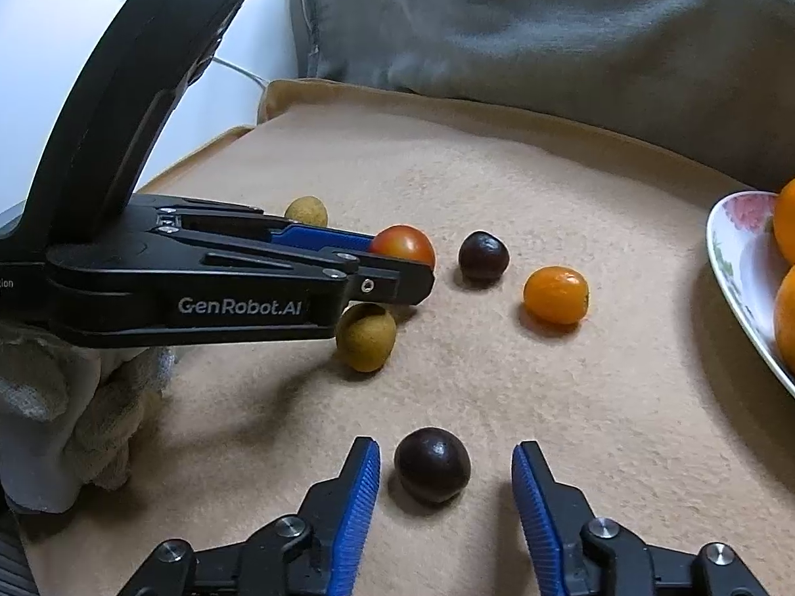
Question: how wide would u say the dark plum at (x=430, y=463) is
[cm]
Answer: Best guess: 2.3 centimetres.

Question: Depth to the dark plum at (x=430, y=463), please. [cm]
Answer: About 11.6 centimetres.

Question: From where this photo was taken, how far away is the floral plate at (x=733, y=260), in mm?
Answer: 158 millimetres from the camera.

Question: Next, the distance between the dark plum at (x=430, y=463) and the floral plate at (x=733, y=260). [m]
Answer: roughly 0.171 metres

